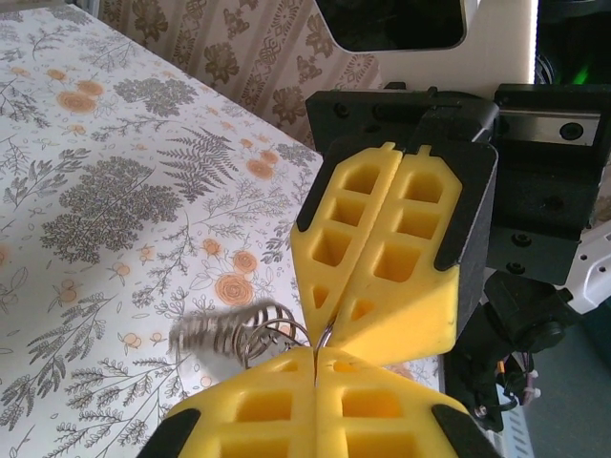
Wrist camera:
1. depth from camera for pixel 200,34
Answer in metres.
Approximately 0.641 m.
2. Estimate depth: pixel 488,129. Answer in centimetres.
Approximately 10.8 cm.
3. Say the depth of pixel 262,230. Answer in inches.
Approximately 17.9 in.
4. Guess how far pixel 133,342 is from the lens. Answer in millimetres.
Approximately 296 mm.
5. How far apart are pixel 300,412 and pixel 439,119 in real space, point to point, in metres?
Approximately 0.092 m.
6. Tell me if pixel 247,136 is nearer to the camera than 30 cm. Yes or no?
No.
